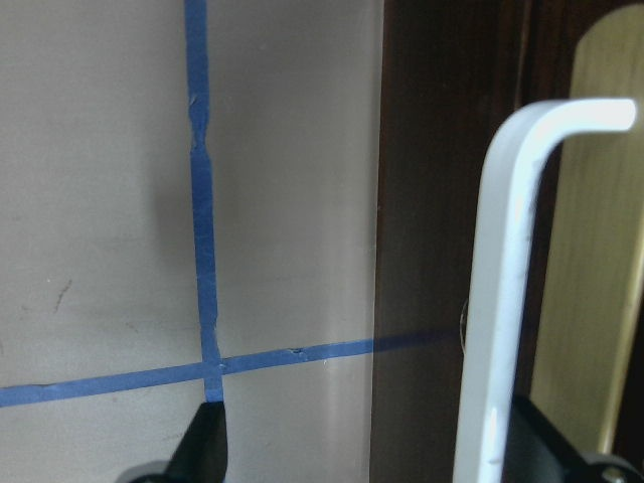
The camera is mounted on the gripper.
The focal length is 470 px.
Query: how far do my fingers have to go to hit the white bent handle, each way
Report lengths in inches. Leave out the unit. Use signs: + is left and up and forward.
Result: -1.4, 3.4, -1.6
